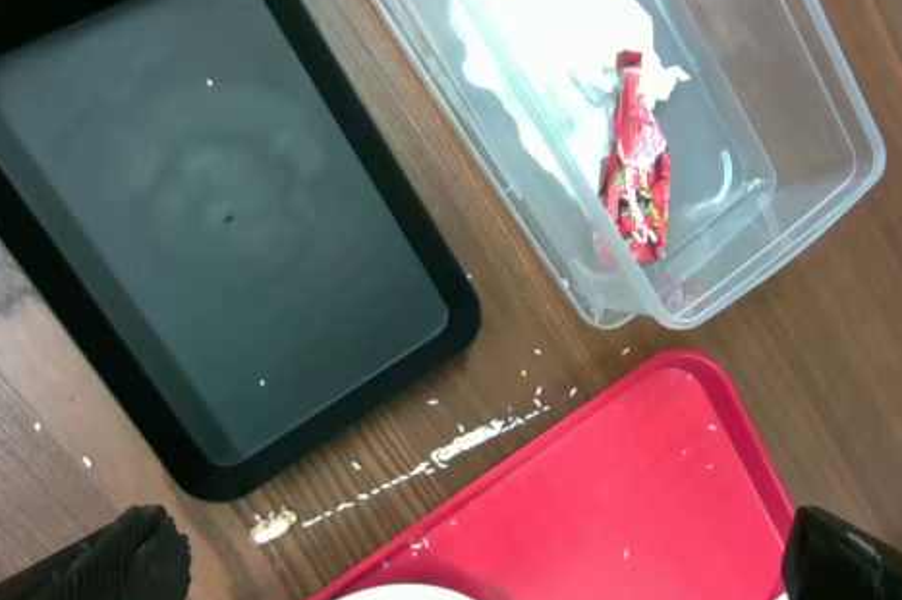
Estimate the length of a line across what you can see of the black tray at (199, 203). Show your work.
True size ≈ 20.2 cm
Opposite edges: (35, 283), (345, 79)
Size in pixels = sqrt((345 - 35)^2 + (283 - 79)^2) = 371 px
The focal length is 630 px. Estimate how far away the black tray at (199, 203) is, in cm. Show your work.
Distance = focal length * true size / size in pixels = 630 * 20.2 / 371 = 34.3 cm
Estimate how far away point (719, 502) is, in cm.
45.6
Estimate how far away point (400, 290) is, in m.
0.387
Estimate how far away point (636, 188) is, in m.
0.411
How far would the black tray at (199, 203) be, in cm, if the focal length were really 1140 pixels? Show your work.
Distance = focal length * true size / size in pixels = 1140 * 20.2 / 371 = 62.1 cm
